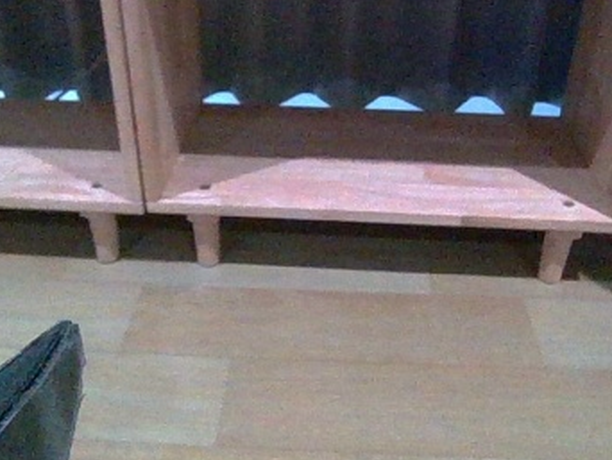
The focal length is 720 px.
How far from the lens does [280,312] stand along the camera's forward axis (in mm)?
904

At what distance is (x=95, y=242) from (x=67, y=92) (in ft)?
1.015

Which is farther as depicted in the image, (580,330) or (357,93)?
(357,93)

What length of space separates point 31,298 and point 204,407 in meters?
0.299

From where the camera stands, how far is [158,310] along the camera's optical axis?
2.973 feet

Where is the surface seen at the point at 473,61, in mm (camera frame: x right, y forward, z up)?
(257, 1080, 259)

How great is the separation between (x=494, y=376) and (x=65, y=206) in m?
0.568

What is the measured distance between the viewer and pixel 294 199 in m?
0.927

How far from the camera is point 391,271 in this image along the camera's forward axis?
3.169ft

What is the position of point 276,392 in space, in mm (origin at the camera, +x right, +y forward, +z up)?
(-33, 802, -180)

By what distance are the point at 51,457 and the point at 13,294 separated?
2.968 feet

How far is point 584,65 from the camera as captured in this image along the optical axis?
38.69 inches

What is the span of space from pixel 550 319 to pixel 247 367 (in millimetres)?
377

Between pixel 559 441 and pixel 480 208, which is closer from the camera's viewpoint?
pixel 559 441

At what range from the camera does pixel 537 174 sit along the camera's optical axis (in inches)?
38.09

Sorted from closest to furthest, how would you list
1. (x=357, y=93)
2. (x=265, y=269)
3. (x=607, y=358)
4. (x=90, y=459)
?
1. (x=90, y=459)
2. (x=607, y=358)
3. (x=265, y=269)
4. (x=357, y=93)

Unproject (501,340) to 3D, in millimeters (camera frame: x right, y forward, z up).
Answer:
(235, 862, -132)

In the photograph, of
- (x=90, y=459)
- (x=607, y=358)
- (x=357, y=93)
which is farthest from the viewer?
(x=357, y=93)

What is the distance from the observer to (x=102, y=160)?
99.3 cm

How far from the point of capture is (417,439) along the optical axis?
0.750 meters

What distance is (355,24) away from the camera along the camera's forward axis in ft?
3.445

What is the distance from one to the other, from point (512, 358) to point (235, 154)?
0.463 meters

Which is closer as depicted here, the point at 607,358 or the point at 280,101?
the point at 607,358
